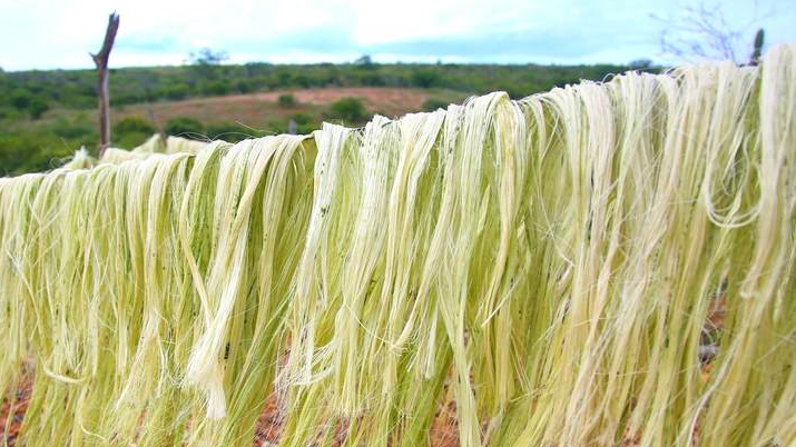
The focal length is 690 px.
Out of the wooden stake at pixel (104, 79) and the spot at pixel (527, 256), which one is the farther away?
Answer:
The wooden stake at pixel (104, 79) is further.
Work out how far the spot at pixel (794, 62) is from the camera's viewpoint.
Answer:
The spot at pixel (794, 62) sits about 1.21 m away.
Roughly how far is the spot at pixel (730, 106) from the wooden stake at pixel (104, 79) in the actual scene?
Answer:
They're about 3.45 m apart.
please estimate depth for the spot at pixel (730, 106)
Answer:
1.24 m or so.
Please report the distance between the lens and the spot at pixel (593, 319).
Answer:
1.31 m or so.
